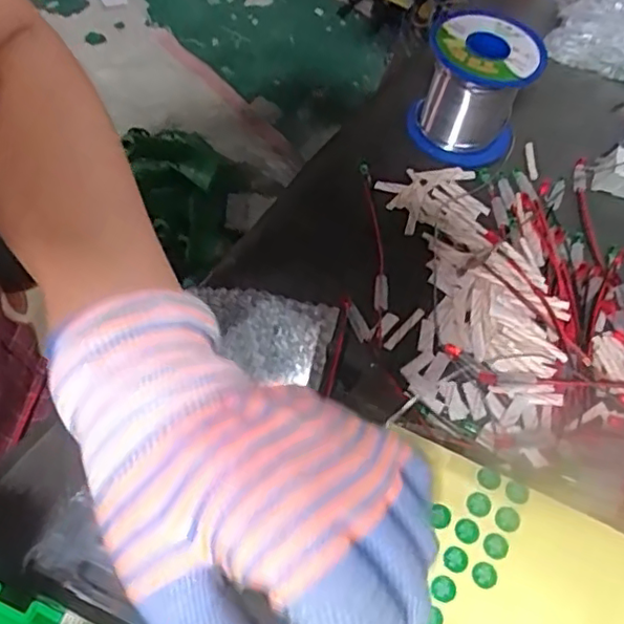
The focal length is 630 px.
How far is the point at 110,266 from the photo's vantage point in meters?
0.227

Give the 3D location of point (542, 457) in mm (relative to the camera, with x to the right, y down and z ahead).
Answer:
(106, 67, 295)

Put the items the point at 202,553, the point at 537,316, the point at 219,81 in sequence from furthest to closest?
the point at 219,81 > the point at 537,316 > the point at 202,553

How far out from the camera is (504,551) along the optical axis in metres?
0.255

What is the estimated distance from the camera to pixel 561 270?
1.159 ft

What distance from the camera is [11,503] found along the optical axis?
10.40 inches

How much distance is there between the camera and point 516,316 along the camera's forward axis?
1.086ft

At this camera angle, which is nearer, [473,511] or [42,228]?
[42,228]

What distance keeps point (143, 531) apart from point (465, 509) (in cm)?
14.2

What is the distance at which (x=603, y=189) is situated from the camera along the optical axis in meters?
0.392

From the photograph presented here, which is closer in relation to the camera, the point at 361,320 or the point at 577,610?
the point at 577,610

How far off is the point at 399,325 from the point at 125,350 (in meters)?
0.167

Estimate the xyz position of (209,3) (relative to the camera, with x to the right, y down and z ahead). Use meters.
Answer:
(-0.284, -0.853, 1.734)

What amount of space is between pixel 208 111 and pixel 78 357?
4.897 feet

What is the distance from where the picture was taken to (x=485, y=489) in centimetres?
26.6

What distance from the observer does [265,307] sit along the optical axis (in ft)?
1.011

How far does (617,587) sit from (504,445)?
0.072 meters

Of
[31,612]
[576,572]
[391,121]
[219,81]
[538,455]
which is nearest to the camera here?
[31,612]

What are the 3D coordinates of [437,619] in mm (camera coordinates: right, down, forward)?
(48, 118, 246)

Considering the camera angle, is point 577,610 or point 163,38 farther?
point 163,38

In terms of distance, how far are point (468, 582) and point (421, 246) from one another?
178 mm

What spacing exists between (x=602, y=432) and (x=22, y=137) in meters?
0.293

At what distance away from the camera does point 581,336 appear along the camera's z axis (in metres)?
0.333
